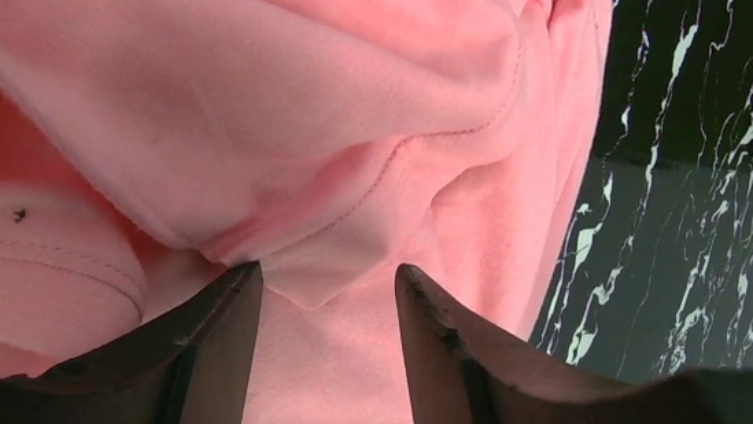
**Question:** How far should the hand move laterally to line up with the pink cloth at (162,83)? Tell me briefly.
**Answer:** Something like 0.031 metres left.

